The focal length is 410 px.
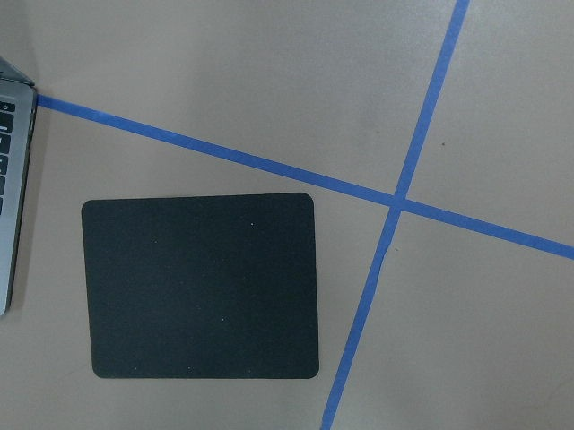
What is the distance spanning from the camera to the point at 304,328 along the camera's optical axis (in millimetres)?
363

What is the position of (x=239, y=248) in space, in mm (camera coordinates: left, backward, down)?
(42, -362, 31)

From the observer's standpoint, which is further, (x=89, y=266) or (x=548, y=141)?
(x=89, y=266)

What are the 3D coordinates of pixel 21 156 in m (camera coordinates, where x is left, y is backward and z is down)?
(0.234, -0.363, -0.050)

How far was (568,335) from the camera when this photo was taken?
34.7cm

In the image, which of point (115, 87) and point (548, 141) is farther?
point (115, 87)

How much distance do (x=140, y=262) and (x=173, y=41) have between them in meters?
0.195

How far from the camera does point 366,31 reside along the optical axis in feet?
1.115

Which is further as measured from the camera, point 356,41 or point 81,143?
point 81,143

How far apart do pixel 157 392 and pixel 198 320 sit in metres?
0.081

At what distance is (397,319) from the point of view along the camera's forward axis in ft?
1.172

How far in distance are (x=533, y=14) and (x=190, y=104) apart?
28.8cm

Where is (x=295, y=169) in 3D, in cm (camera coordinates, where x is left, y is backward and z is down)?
(-0.7, -35.4, -3.7)

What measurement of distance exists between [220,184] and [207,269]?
75mm

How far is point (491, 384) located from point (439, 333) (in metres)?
0.063

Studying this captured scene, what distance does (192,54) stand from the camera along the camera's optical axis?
352 millimetres

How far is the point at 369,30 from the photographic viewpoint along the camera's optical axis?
339mm

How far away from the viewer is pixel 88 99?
1.189 ft

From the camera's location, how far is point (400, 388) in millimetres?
362

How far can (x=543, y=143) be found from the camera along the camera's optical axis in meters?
0.336

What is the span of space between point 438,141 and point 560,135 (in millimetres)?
97
